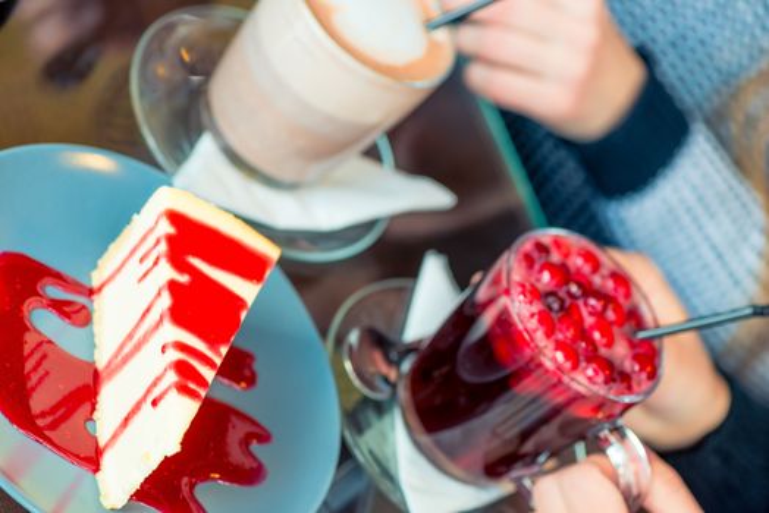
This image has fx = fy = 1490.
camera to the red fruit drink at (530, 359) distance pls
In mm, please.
Looks like 551 millimeters.

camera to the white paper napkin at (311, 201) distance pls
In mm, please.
Looks like 609 millimeters.

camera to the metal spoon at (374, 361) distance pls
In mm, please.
Looks like 606 millimeters.

